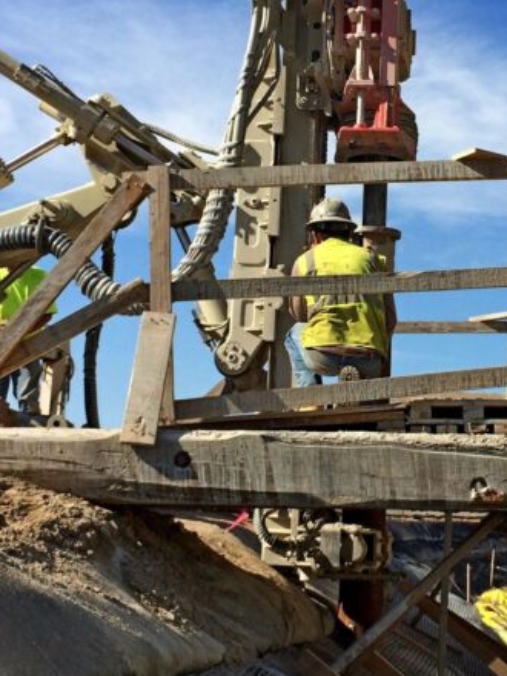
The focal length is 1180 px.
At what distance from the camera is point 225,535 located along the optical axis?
7.70 meters

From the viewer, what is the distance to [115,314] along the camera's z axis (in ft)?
19.8

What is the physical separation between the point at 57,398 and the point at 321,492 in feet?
23.6

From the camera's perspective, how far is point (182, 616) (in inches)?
223

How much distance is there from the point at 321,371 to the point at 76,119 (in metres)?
5.15

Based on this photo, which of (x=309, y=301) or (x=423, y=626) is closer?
(x=309, y=301)

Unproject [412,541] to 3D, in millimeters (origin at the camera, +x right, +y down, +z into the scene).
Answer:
(3442, 4378, 25633)

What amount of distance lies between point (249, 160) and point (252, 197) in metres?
0.42

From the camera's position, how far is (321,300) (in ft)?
21.4

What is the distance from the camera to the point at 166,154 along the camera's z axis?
11589 mm

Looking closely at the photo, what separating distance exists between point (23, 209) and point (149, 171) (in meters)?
5.36

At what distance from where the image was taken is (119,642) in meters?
4.89

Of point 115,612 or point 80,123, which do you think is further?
point 80,123

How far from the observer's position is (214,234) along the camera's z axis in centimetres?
896

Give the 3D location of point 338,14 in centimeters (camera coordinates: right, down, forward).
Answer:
(68, -259, 935)

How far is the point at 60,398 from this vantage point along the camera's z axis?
1224cm

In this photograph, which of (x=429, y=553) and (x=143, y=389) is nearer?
(x=143, y=389)

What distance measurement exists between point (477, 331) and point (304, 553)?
1710 millimetres

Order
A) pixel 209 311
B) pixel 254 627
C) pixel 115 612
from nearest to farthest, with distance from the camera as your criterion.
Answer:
1. pixel 115 612
2. pixel 254 627
3. pixel 209 311

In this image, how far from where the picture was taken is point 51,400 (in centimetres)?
1211

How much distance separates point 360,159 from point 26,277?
181 inches

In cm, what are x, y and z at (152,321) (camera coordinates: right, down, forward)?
(-46, -8, 553)

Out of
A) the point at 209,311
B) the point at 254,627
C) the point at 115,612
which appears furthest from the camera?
the point at 209,311
